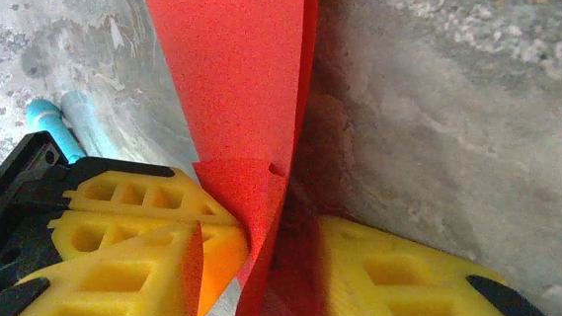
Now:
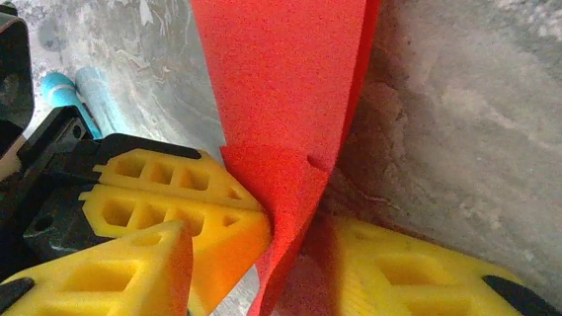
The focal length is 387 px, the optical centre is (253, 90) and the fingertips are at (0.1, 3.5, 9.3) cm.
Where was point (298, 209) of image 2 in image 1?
[267, 219]
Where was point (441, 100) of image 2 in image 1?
[380, 108]
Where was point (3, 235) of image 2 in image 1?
out of view
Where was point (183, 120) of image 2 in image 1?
[159, 141]
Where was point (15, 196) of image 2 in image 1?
out of view
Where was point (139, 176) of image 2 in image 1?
[111, 198]
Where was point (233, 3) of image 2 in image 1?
[191, 23]
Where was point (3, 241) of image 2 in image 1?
out of view
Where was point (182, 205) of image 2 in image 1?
[155, 225]
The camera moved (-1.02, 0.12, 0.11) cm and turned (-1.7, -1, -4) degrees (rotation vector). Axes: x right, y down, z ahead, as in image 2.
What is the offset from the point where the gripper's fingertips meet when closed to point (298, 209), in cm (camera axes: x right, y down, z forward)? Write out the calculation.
Match in image 1: (267, 219)
Lens distortion: small
Without the rotation = (267, 219) rotated by (1.7, 1, 4) degrees = (265, 207)
Parallax in x = 265 - 298 = -33 px
Pixels from centre = 265 - 253 = 12 px
Depth = (focal length · move right - pixels from centre · move ahead) / parallax = (387 · (-1.02) - 12 · 0.11) / (-33) = (-394.74 - 1.32) / (-33) = -396.06 / (-33) = 12.0 cm
Right of the camera = (x - centre x) · depth / focal length = (298 - 253) · 12.0 / 387 = 1.4 cm
Down from the camera = (y - centre y) · depth / focal length = (209 - 90) · 12.0 / 387 = 3.7 cm
Offset = (right, down, depth) - fingertips = (1.4, 3.7, 12.0) - (0.1, 3.5, 9.3) = (1.3, 0.2, 2.7) cm
Between the fingers? no
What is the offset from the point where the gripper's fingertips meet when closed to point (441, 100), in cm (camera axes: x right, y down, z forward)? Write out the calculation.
Match in image 1: (380, 108)
Lens distortion: small
Without the rotation = (380, 108) rotated by (1.7, 1, 4) degrees = (386, 106)
Parallax in x = 386 - 441 = -55 px
Pixels from centre = 386 - 253 = 133 px
Depth = (focal length · move right - pixels from centre · move ahead) / parallax = (387 · (-1.02) - 133 · 0.11) / (-55) = (-394.74 - 14.63) / (-55) = -409.37 / (-55) = 7.4 cm
Right of the camera = (x - centre x) · depth / focal length = (441 - 253) · 7.4 / 387 = 3.6 cm
Down from the camera = (y - centre y) · depth / focal length = (100 - 90) · 7.4 / 387 = 0.2 cm
Offset = (right, down, depth) - fingertips = (3.6, 0.2, 7.4) - (0.1, 3.5, 9.3) = (3.5, -3.3, -1.9) cm
Between the fingers? no
